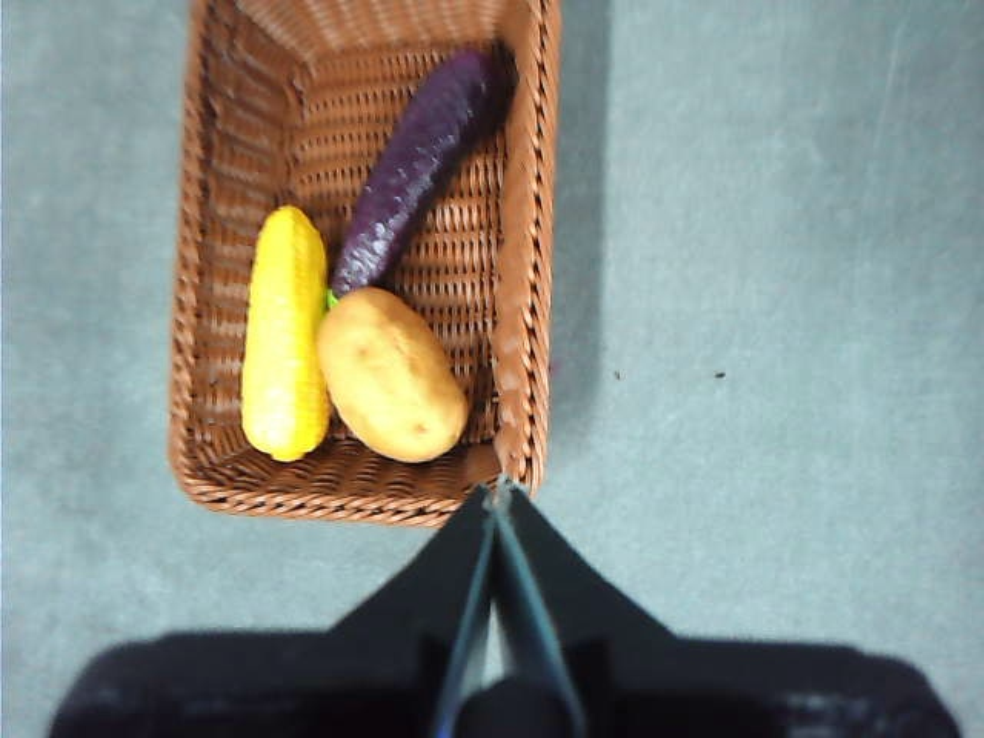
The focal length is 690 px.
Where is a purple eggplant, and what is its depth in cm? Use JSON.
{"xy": [415, 160], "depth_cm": 34.5}
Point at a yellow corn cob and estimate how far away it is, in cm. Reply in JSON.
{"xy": [288, 331], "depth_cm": 34.9}
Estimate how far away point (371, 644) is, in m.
0.057
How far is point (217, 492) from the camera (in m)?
0.342
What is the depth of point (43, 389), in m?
0.438
